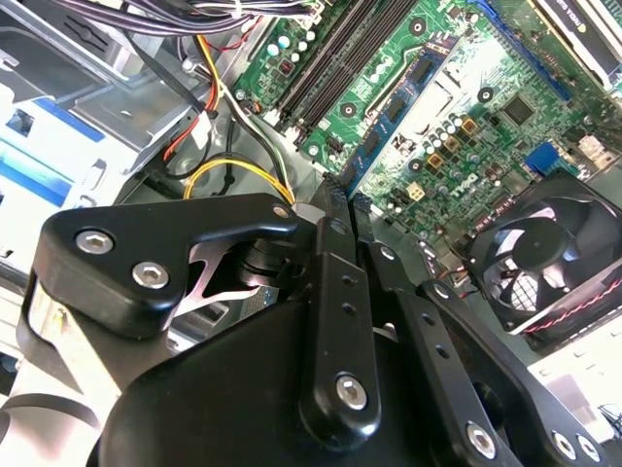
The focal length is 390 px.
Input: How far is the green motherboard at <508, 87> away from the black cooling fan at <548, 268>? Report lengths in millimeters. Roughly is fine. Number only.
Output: 142
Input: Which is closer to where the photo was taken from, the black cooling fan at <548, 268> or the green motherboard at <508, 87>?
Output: black cooling fan
